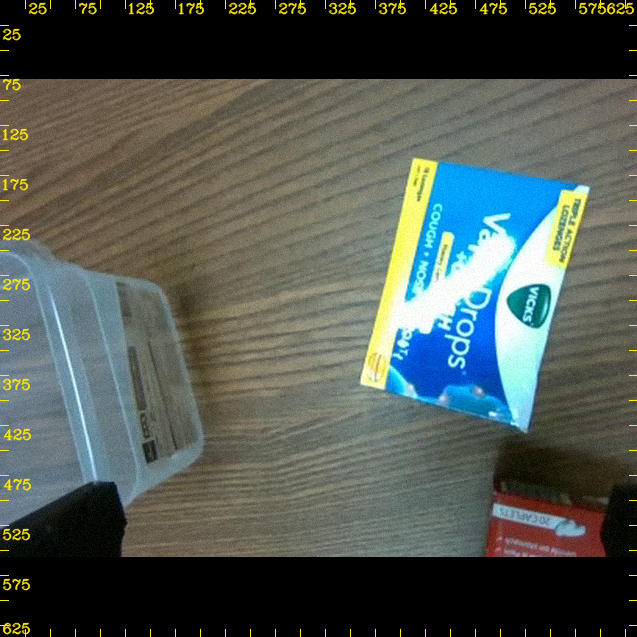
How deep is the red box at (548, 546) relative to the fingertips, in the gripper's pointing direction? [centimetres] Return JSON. {"value_cm": 9.1}
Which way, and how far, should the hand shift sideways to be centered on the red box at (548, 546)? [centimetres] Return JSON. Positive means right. {"right_cm": 8.5}
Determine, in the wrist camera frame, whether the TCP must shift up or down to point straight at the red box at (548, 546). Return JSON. {"value": "down"}
